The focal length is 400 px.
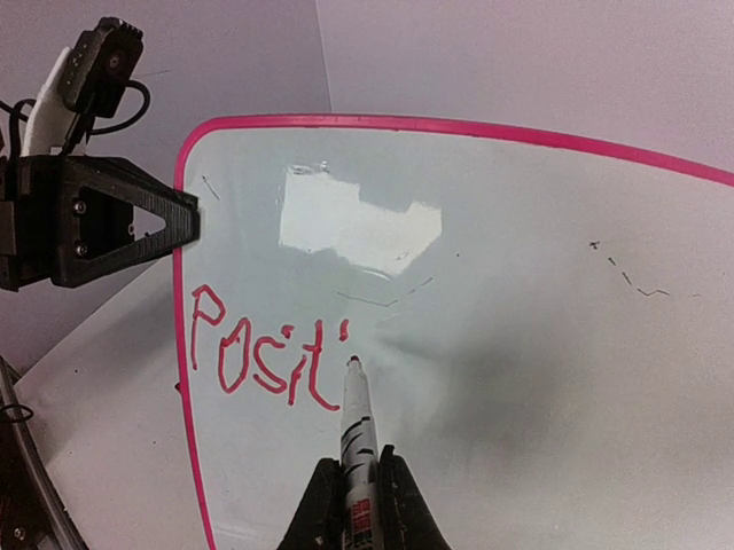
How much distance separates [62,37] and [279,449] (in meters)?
0.532

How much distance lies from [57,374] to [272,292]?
0.455 metres

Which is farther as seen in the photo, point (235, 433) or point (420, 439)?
point (235, 433)

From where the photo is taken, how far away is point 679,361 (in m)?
0.129

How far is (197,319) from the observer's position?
0.621ft

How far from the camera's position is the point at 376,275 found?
0.160m

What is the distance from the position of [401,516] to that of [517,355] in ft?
0.336

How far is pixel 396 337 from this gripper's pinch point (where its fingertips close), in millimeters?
74

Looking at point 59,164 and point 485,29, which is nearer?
point 59,164

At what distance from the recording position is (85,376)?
41.0 cm

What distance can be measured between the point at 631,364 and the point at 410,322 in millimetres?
99

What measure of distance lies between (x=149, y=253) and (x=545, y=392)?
192 millimetres

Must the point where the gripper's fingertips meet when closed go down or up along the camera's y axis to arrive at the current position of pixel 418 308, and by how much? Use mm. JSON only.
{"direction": "up", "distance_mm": 37}

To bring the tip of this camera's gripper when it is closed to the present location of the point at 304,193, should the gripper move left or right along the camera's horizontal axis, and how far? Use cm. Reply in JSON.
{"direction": "left", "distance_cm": 2.5}

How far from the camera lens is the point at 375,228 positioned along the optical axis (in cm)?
15.7

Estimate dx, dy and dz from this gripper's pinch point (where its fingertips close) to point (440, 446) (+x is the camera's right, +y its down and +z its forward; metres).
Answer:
(0.035, 0.027, 0.071)

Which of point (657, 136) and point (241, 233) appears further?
point (657, 136)

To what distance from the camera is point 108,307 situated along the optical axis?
0.501 m

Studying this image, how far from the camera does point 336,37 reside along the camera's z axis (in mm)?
642

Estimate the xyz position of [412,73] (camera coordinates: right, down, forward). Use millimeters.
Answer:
(90, -337, 602)

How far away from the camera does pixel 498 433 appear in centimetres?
15.7

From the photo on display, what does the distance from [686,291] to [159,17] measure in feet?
2.081

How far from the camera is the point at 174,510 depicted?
29.0cm

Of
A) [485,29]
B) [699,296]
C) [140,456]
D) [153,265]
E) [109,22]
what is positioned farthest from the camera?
[153,265]

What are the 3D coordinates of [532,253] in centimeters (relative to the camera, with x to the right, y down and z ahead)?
(6.7, -0.8, 14.2)

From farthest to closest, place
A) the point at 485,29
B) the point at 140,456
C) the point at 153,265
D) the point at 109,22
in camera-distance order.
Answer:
the point at 153,265 > the point at 485,29 > the point at 140,456 > the point at 109,22

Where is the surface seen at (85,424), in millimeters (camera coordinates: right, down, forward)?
(-316, 174, 359)
